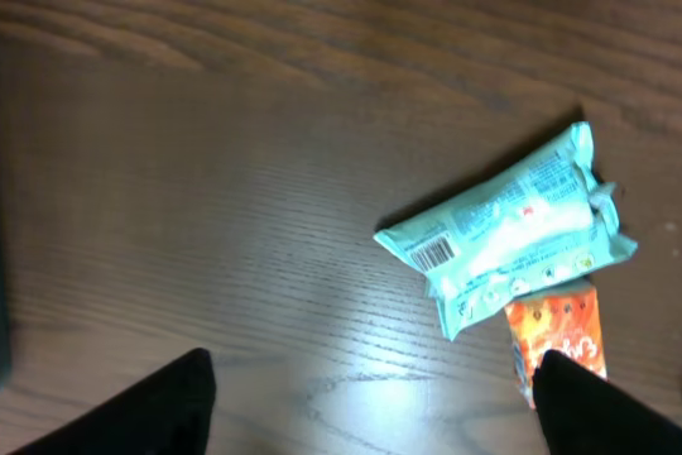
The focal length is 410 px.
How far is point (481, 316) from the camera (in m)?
0.249
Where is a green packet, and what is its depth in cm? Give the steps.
Pixel: (520, 234)
Edge pixels: (427, 286), (613, 184)
Size in pixels = sqrt((613 - 427)^2 + (286 - 184)^2) = 212 px
Actual size ≈ 12.0 cm
Depth = focal length * actual size / size in pixels = 410 * 12.0 / 212 = 23.2 cm
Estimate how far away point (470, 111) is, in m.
0.235
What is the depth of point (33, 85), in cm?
24.3
